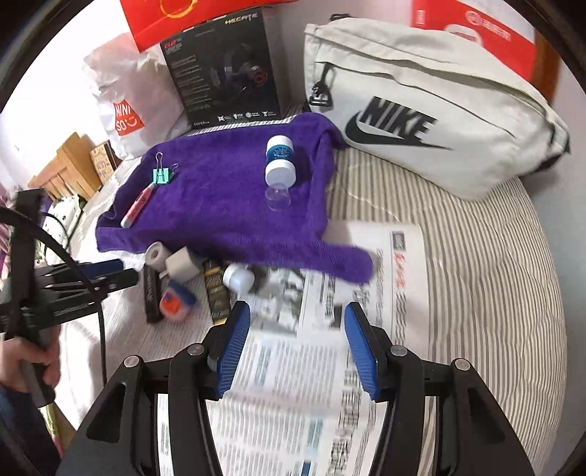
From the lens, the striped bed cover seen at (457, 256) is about 19.9 centimeters away.
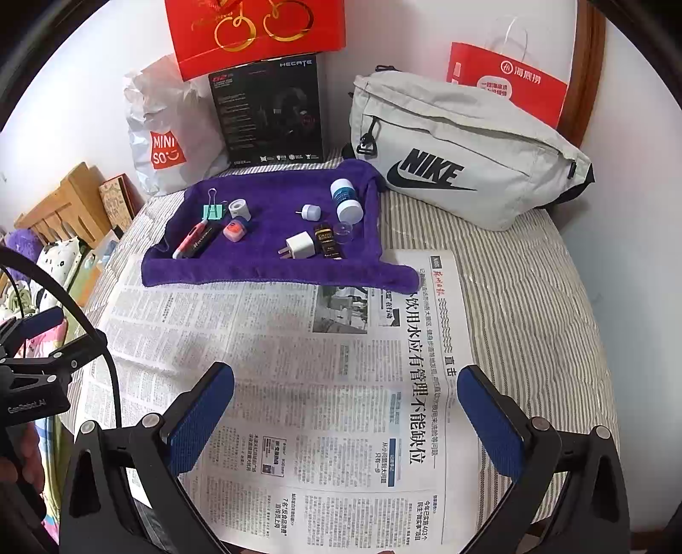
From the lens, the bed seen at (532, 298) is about 30.1 centimeters away.
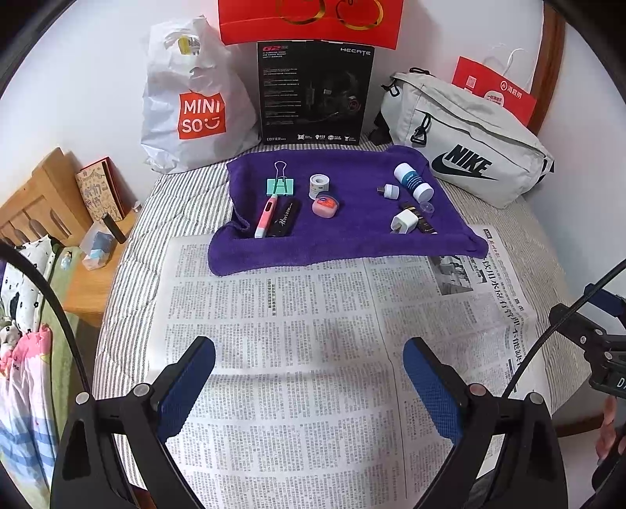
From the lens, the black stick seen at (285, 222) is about 31.6 centimeters away.
